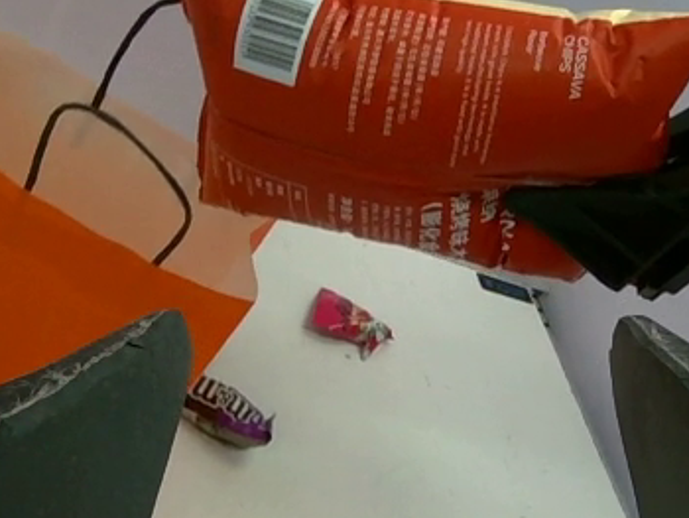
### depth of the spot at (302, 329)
It's 0.867m away.

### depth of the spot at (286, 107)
It's 0.366m away.

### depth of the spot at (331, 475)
It's 0.756m away.

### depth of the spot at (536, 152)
It's 0.353m away.

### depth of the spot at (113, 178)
It's 0.530m away.

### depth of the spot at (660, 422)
It's 0.114m away.

